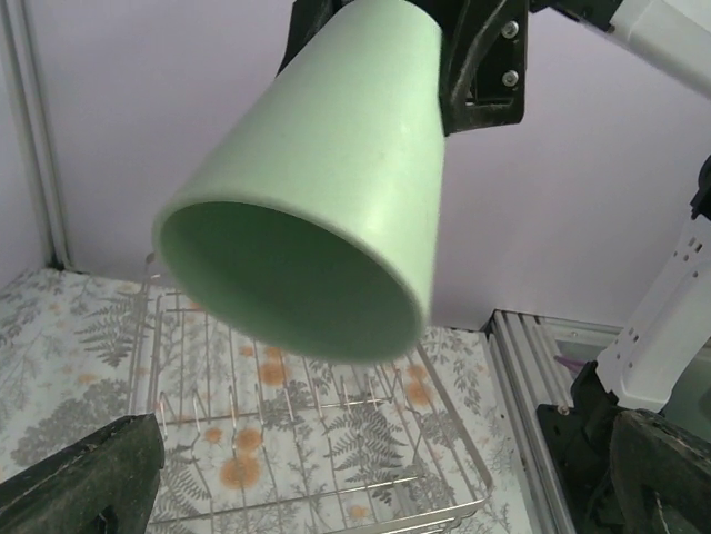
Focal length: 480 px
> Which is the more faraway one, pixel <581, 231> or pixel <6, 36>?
Pixel <581, 231>
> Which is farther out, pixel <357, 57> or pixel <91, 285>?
Pixel <91, 285>
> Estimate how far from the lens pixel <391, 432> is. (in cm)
About 58.7 centimeters
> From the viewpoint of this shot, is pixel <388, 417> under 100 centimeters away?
Yes
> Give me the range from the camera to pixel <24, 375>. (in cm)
About 57.3 centimeters
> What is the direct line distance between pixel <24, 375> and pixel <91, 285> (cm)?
About 18.3 centimeters
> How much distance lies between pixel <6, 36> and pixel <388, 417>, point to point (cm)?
About 66.7 centimeters
